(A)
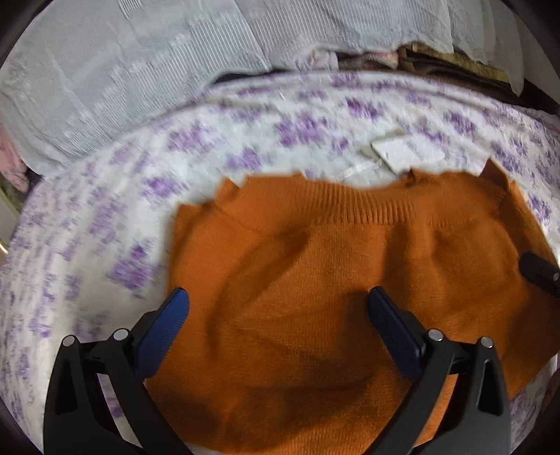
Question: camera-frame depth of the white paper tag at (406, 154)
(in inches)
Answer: 7.5 inches

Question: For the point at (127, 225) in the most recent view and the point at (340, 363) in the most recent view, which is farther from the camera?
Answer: the point at (127, 225) in the most recent view

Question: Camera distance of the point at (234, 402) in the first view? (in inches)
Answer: 3.4 inches

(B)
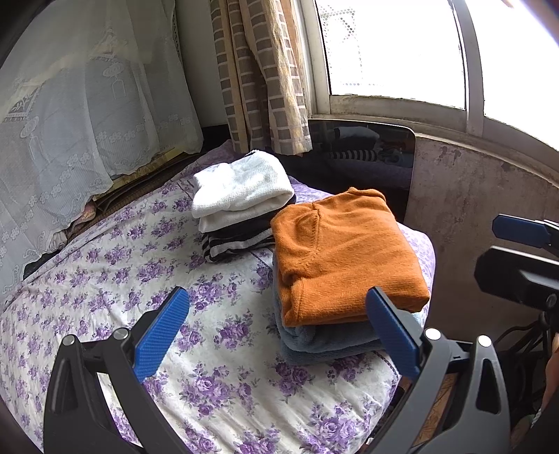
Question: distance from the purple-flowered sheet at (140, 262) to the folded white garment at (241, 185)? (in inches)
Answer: 12.2 inches

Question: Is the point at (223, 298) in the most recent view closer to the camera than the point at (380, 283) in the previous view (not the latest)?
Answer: no

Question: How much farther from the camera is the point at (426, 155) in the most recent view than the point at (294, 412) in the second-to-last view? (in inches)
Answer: 14.9 inches

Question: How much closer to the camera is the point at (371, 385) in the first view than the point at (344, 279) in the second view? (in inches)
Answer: 4.5 inches

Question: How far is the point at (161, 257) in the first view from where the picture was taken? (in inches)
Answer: 6.5 inches

